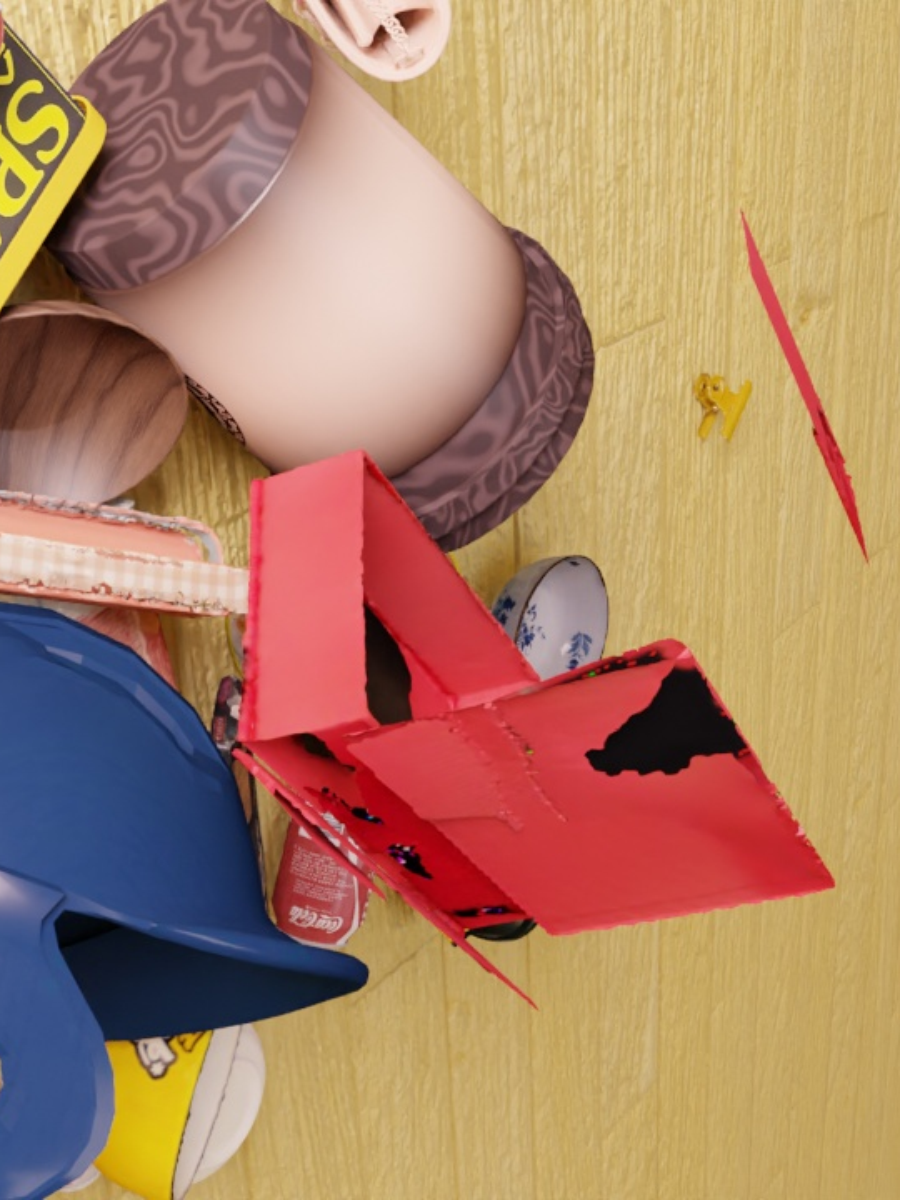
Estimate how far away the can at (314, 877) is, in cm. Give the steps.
Endpoints: (281, 853), (360, 925)
Actual size ~ 6.0 cm
Apparent size = sqrt((360 - 281)**2 + (925 - 853)**2) = 107 px
Focal length ~ 1530 px
Depth = focal length * actual size / apparent size = 1530 * 6.0 / 107 = 85.8 cm
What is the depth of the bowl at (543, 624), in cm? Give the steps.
Endpoints: (549, 558), (549, 680)
Actual size ~ 7.9 cm
Apparent size = 680 - 558 = 122 px
Depth = focal length * actual size / apparent size = 1530 * 7.9 / 122 = 99.1 cm
